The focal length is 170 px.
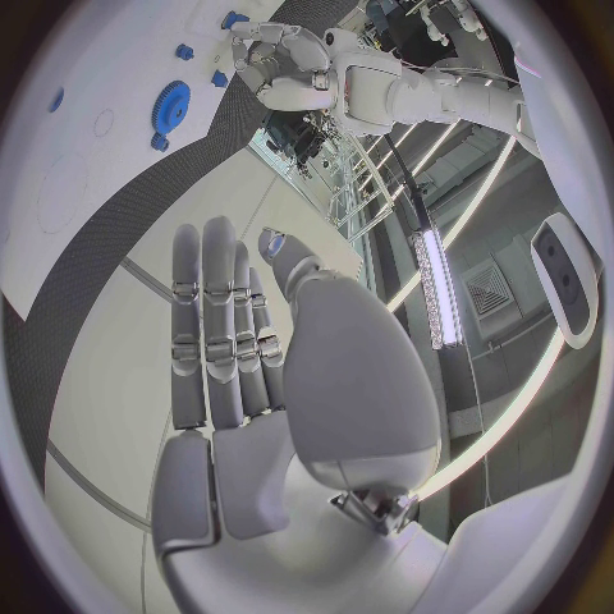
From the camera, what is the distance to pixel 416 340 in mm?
1972

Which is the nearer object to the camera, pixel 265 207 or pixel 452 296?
pixel 452 296

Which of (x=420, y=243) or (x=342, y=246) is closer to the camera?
(x=420, y=243)

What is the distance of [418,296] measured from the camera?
2079 millimetres

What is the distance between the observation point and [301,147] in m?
1.570

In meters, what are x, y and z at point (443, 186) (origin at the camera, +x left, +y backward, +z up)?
(-2.705, -2.318, 1.846)

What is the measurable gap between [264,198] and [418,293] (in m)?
2.176

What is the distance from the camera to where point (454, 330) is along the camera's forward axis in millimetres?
447

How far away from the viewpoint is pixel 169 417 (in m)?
0.801

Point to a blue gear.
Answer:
[170, 99]

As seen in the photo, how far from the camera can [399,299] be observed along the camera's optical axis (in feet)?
5.214

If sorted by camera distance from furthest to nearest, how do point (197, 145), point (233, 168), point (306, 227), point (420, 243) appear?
point (306, 227) → point (233, 168) → point (420, 243) → point (197, 145)

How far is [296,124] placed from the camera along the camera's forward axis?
135.5 centimetres

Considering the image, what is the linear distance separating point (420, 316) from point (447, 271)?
6.116 feet

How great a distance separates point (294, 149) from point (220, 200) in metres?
1.069

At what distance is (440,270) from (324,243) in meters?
0.975

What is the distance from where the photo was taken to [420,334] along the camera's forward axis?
6.417 feet

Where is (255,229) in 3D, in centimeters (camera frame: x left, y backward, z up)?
(32.6, -116.0, 44.1)
